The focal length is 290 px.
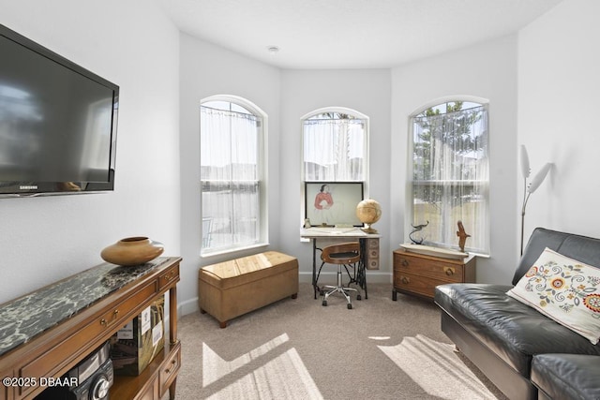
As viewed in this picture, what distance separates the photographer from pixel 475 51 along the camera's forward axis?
3.22 meters

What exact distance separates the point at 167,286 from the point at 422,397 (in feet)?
5.67

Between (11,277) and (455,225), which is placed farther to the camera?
(455,225)

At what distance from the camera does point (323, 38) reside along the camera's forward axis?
3094 mm

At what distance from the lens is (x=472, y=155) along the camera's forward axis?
3.34 m

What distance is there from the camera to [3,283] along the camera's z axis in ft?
4.07

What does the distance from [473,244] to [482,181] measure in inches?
28.4

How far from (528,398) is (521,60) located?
3012mm

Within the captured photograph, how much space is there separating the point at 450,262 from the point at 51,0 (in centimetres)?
356

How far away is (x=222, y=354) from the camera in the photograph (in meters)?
2.29

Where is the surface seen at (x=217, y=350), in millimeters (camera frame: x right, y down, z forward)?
(-667, 1214, 2340)

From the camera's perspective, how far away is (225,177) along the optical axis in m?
3.43

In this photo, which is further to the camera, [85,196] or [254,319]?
[254,319]

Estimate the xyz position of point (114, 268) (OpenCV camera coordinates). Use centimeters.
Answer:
(-106, 39, 167)

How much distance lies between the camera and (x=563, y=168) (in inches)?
99.1

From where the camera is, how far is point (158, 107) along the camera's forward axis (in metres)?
2.54

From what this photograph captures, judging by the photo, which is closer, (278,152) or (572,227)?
(572,227)

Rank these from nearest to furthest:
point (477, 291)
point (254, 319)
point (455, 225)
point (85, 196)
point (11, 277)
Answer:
point (11, 277)
point (85, 196)
point (477, 291)
point (254, 319)
point (455, 225)

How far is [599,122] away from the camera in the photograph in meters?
2.24

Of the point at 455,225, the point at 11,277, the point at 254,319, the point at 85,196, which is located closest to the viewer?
the point at 11,277

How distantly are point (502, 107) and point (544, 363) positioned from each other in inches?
103

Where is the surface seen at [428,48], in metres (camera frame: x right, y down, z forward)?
(1.48, -1.74, 3.33)

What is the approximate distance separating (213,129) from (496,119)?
10.2ft
